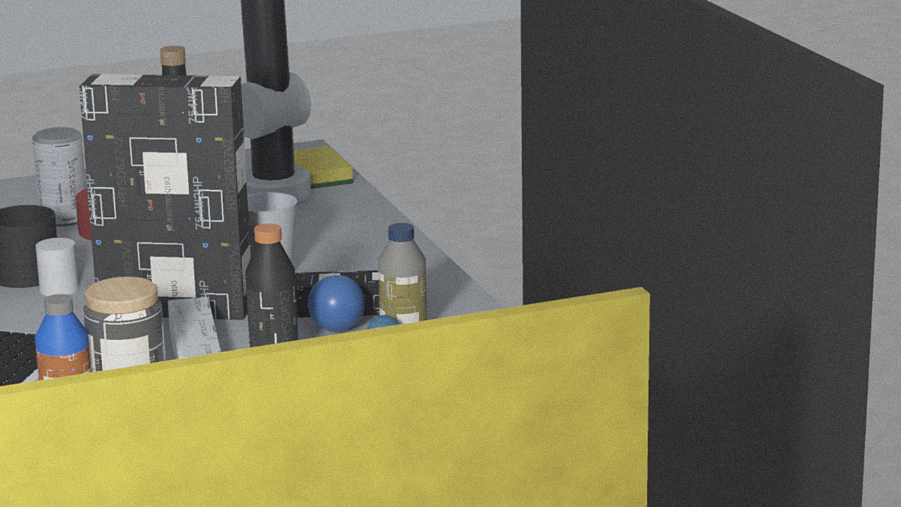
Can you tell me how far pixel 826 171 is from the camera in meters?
2.466

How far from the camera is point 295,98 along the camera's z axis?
292.9 cm

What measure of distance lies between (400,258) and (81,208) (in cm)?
56.7

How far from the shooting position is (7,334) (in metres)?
2.497

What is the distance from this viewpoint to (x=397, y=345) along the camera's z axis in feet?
6.956

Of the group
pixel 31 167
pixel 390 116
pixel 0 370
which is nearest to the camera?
pixel 0 370

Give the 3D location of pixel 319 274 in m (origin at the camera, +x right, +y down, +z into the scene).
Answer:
(-0.158, 0.026, 2.595)

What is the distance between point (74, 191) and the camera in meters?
2.886

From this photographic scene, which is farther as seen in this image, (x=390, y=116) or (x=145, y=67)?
(x=145, y=67)

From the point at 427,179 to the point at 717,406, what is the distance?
3142mm

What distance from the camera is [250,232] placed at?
2.656 m

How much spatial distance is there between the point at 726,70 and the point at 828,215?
11.15 inches

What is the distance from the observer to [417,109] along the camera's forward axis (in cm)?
655.4

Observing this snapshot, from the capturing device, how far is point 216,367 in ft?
6.758

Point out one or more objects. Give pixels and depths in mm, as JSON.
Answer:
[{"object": "box", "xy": [169, 185], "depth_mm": 2520}, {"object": "cylinder", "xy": [57, 266], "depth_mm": 2641}]

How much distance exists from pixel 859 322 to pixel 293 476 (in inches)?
28.15

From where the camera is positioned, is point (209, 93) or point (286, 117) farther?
point (286, 117)

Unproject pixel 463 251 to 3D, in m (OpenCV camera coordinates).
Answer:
(0.033, -0.004, 5.372)
